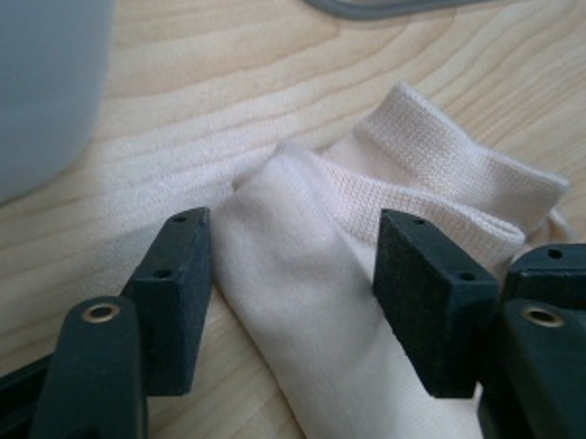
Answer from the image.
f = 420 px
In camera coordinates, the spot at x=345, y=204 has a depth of 0.116 m.
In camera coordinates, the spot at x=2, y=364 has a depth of 0.083 m.
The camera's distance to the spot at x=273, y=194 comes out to 0.097 m.
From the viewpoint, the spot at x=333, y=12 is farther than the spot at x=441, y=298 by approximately 0.108 m.
